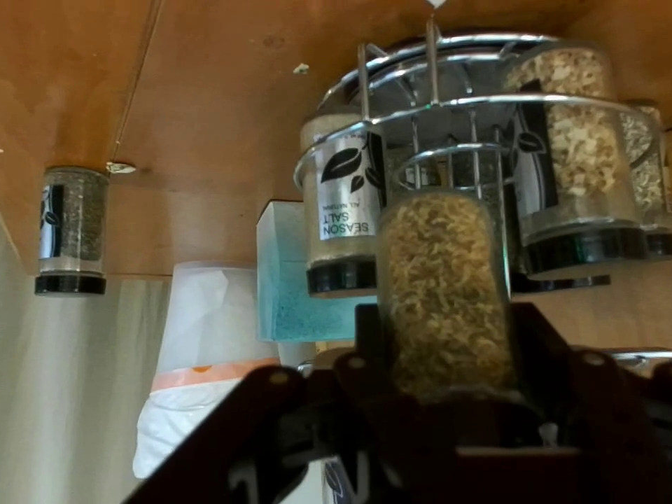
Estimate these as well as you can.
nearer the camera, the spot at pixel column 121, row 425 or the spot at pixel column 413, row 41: The spot at pixel column 413, row 41.
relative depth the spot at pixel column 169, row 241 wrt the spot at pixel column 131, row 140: 351 mm.
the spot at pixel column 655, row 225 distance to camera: 274 mm.
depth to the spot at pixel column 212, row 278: 826 mm.
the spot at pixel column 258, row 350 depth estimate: 816 mm.
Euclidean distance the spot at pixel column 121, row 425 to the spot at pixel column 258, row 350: 726 mm.
